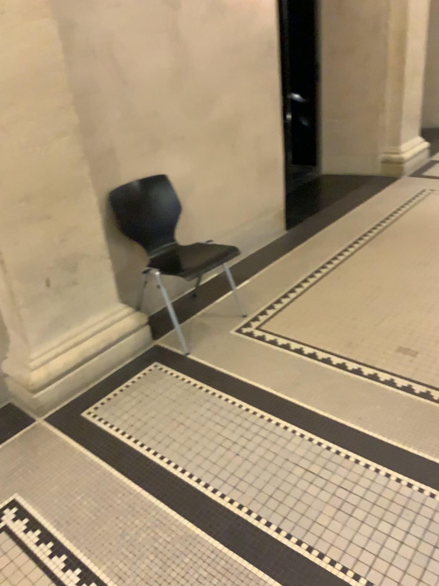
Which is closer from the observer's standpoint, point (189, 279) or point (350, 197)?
point (189, 279)

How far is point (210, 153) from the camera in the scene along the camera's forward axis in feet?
10.3

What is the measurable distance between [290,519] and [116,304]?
141 centimetres

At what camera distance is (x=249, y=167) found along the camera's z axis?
3.47m

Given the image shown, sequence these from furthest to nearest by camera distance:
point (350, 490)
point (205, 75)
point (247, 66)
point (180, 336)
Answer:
point (247, 66)
point (205, 75)
point (180, 336)
point (350, 490)

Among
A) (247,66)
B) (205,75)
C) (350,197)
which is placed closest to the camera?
(205,75)

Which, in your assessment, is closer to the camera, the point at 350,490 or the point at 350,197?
the point at 350,490

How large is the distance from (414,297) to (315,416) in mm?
1176

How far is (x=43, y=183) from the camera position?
2111 mm

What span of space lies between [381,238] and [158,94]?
1.98m

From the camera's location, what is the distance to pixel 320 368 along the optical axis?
7.81 feet

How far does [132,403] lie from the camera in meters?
2.29

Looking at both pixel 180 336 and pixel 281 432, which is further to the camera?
pixel 180 336

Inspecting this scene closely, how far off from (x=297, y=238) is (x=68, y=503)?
2.65 meters

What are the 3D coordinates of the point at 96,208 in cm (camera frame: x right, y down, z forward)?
(-60, -40, 237)

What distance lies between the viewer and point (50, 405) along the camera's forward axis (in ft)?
7.56

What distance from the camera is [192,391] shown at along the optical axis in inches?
91.7

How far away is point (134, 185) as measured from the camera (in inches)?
106

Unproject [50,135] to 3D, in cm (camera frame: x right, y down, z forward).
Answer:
(-72, -66, 208)

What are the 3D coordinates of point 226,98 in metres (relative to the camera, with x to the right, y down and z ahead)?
(0.04, -1.23, 3.13)

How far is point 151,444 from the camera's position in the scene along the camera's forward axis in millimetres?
2043

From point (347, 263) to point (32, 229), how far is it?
2106 mm

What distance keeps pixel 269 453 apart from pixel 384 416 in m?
0.51
